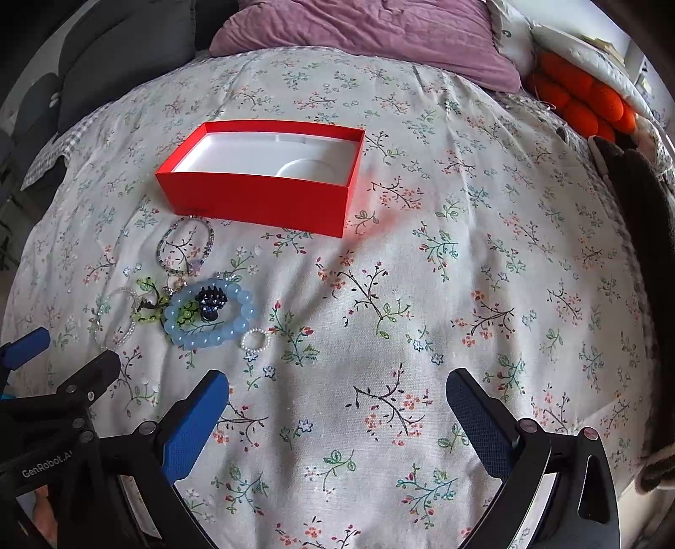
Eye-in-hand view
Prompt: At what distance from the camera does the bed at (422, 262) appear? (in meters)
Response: about 0.206 m

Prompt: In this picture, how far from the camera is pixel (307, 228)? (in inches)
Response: about 8.4 in

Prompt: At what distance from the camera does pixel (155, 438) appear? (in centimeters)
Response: about 5.6 cm

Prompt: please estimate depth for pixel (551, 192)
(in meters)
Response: about 0.263 m

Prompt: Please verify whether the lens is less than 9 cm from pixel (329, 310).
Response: no

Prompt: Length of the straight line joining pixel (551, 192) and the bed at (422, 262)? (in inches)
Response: about 11.0 in

